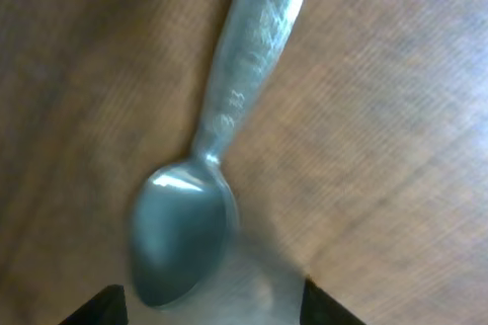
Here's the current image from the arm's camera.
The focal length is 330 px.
(1) how far to the spoon from the fingertips
Measure in millimetres.
Solution: 25 mm.
(2) distance left right from fingers to the thin metal handle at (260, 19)? Measure in millimetres.
Solution: Right by 11 mm.
(3) Depth of the thin metal handle from the viewer? Measure in millimetres.
Solution: 72 mm.
